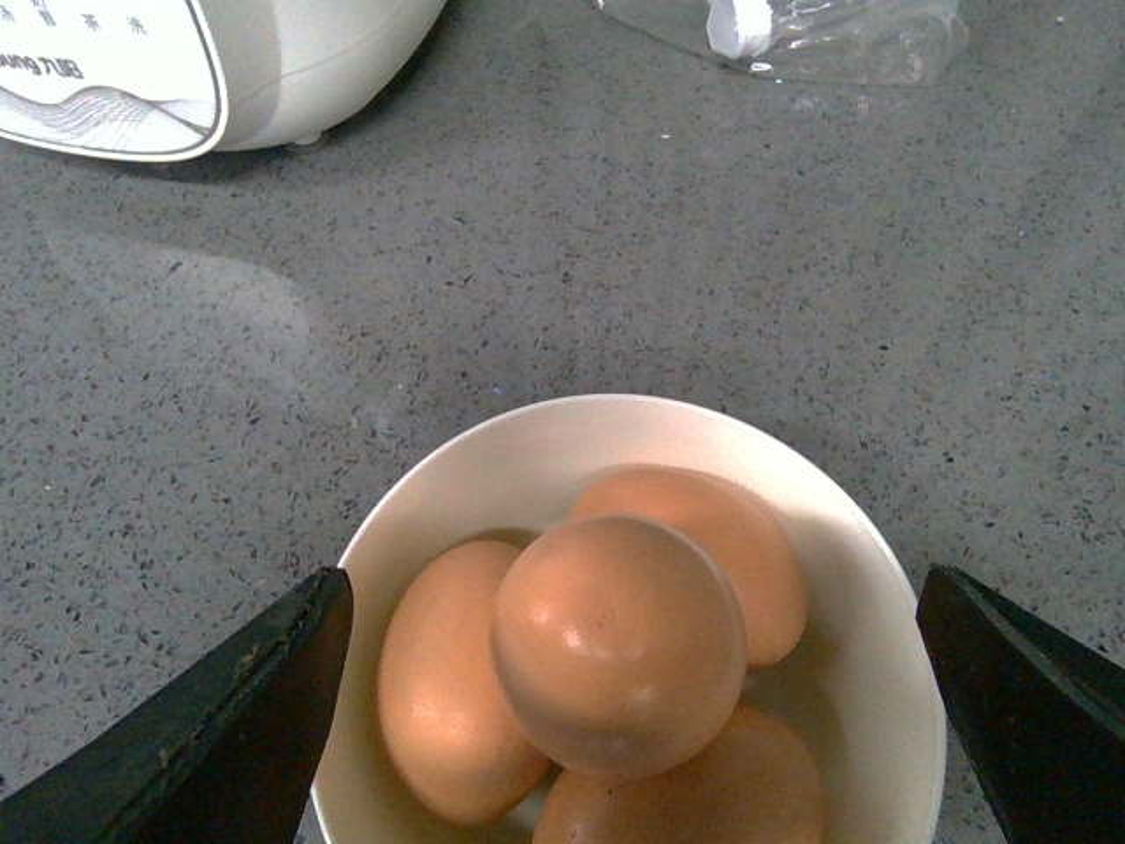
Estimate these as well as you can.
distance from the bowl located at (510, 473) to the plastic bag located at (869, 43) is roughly 269 mm
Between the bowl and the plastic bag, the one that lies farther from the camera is the plastic bag.
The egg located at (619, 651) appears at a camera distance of 97 mm.
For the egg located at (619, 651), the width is 38 mm.
